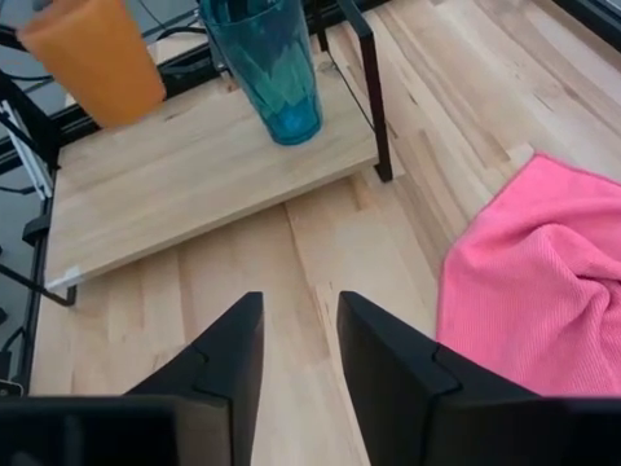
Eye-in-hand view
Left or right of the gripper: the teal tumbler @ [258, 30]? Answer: The teal tumbler @ [258, 30]? left.
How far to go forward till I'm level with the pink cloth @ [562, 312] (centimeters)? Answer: It's 17 cm.
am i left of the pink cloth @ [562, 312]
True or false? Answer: True
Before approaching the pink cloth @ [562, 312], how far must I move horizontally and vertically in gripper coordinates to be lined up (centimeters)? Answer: Shift 21 cm to the right and 10 cm down.
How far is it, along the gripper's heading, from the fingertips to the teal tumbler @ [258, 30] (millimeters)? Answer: Approximately 290 mm.
